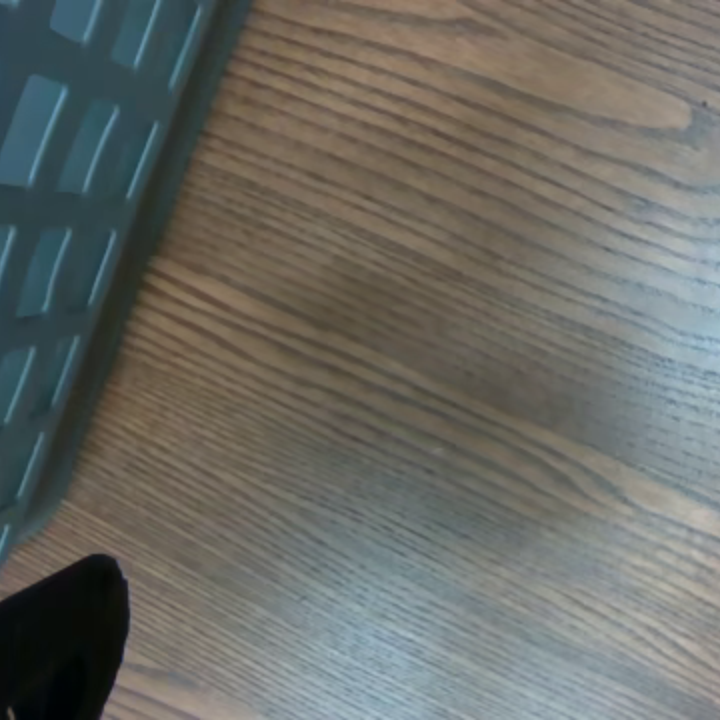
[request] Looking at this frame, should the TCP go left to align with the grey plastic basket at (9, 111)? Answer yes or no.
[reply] yes
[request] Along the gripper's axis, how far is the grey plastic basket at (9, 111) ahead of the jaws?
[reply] around 0.081 meters
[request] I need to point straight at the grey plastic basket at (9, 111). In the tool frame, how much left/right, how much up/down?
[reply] left by 0.099 meters; up by 0.059 meters
